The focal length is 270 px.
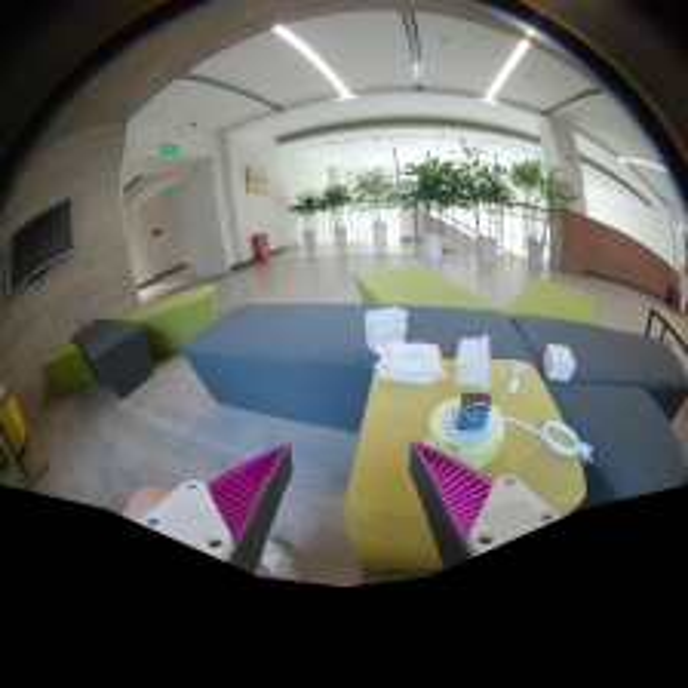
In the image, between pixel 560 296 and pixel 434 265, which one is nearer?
pixel 560 296

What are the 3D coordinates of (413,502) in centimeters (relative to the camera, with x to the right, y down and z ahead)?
(9.6, 22.3, 32.1)

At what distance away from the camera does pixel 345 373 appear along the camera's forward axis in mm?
788

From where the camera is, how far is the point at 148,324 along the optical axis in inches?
60.59

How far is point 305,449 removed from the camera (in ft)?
2.962

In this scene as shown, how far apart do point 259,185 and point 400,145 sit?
12.608 feet

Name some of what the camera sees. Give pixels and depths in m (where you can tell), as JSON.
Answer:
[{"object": "charger", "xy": [471, 416], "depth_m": 0.346}, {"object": "yellow table", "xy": [400, 468], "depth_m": 0.380}, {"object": "white cord", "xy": [563, 440]}]

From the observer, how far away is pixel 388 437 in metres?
0.444

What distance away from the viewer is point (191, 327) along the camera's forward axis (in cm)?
173.7

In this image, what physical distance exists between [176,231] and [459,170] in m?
6.920

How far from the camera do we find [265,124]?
3.890m

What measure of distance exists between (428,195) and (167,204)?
671.5 cm

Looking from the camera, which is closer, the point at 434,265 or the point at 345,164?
the point at 434,265

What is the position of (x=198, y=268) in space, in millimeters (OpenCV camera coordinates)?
(-2985, -1521, 4750)

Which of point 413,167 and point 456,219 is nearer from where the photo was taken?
point 413,167

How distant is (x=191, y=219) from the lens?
4.284 meters

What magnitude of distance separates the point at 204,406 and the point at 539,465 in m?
1.330

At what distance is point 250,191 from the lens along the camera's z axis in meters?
4.649
